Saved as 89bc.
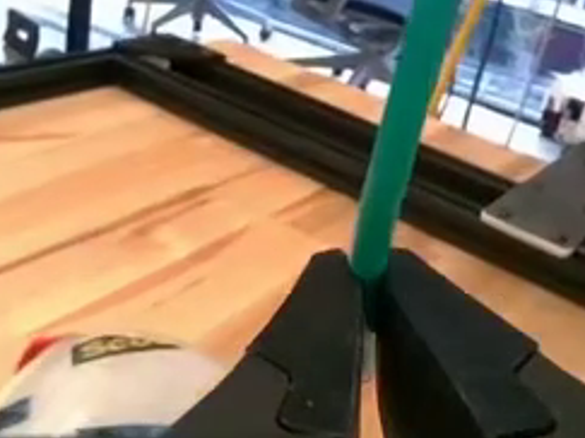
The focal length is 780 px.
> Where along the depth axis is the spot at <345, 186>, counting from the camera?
Close to 46.4cm.
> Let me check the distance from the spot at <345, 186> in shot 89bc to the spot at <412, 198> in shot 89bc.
Straight line: 4.2cm.
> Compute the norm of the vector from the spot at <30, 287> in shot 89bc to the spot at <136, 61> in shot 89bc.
I get 26.5cm.
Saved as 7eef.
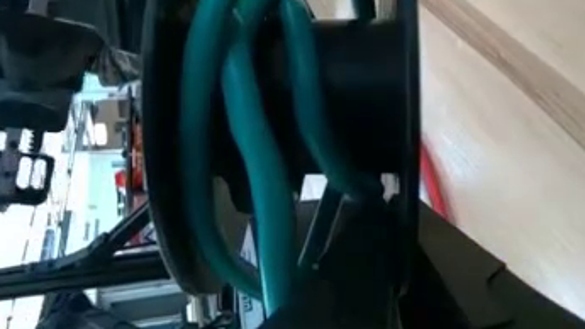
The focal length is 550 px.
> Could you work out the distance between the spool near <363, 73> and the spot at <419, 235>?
Around 3.1cm.
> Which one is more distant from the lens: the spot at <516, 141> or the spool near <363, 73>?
The more distant is the spot at <516, 141>.
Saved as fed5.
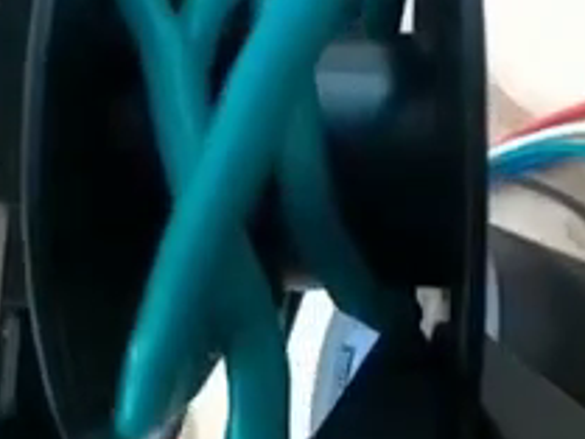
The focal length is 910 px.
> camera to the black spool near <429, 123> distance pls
Its depth is about 9.9cm.
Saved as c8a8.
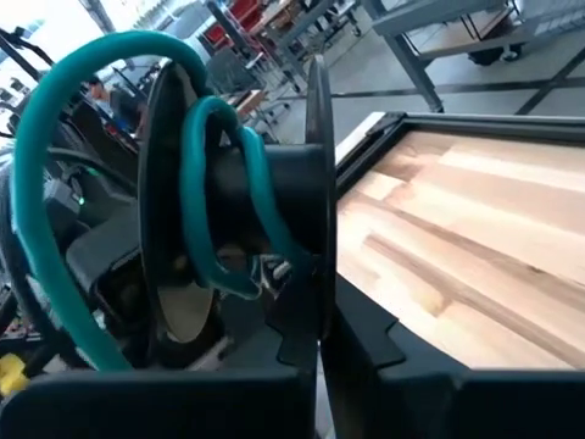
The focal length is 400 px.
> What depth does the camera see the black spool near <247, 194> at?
Somewhere near 10.8cm.
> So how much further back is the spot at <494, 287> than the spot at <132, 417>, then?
Close to 32.3cm.
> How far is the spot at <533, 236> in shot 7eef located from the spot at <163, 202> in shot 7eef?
Around 12.8cm, point to point.
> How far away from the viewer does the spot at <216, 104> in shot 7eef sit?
9.2cm or so.
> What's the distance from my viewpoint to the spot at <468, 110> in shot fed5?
The camera is 8.7cm from the spot at <468, 110> in shot fed5.
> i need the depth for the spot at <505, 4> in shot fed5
Estimated at 43.9cm.
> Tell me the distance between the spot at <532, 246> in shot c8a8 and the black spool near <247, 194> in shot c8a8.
Close to 34.2cm.
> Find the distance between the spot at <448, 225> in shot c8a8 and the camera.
Depth: 45.1cm.
